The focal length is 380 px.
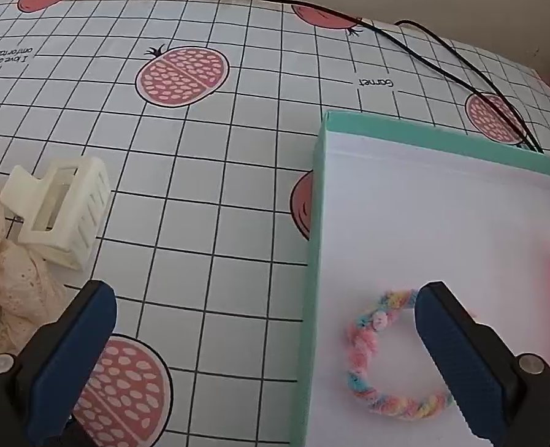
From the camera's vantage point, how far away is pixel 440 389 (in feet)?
0.523

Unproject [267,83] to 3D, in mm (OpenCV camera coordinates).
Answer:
(-5, -97, 250)

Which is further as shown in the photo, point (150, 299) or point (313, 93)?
point (313, 93)

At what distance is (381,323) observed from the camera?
6.42 inches

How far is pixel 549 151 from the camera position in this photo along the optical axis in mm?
263

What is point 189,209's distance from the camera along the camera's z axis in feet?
0.641

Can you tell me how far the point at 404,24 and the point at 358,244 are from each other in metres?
0.311

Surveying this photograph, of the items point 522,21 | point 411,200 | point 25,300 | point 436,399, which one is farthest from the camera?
point 522,21

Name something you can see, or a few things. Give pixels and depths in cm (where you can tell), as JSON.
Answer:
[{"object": "pastel braided hair tie", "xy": [378, 363]}, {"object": "teal-rimmed tray", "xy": [387, 229], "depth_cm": 19.8}]

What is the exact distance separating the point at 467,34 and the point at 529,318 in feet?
1.158

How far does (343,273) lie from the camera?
0.184 meters

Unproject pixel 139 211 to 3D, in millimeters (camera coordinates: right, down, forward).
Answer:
(-71, -5, 190)

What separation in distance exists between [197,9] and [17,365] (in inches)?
12.36

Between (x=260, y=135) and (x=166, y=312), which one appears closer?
(x=166, y=312)

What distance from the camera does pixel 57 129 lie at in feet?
0.686

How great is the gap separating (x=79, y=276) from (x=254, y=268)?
0.289 feet

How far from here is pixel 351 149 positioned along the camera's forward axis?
215 millimetres

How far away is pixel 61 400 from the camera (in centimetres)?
7.0
